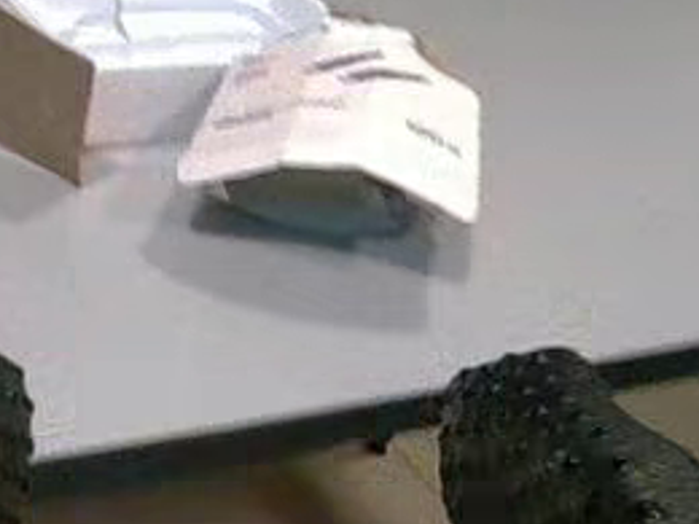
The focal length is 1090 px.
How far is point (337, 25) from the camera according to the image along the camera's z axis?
0.421 m

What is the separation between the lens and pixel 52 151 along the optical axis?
371mm

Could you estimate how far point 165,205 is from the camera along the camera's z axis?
0.373 metres

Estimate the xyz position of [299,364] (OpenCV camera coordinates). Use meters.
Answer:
(-0.015, 0.029, 0.311)

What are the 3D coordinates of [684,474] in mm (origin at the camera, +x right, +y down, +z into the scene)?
(23, 15, 81)

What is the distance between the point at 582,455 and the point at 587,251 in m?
0.327

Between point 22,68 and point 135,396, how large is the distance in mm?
140

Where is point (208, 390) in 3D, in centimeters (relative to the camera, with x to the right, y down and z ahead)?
(-3.8, 3.5, 29.1)

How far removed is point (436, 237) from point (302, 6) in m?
0.161

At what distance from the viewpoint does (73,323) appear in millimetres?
304

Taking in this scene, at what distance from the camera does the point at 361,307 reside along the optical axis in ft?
1.129

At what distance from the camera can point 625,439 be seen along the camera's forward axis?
8.5 centimetres

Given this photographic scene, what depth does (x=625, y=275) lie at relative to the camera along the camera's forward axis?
0.395 m

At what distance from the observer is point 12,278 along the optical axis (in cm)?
31.7

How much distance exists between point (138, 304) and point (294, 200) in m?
0.077

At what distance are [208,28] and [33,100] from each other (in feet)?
0.481

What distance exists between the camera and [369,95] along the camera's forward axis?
0.372 meters

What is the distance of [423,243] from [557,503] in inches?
11.86
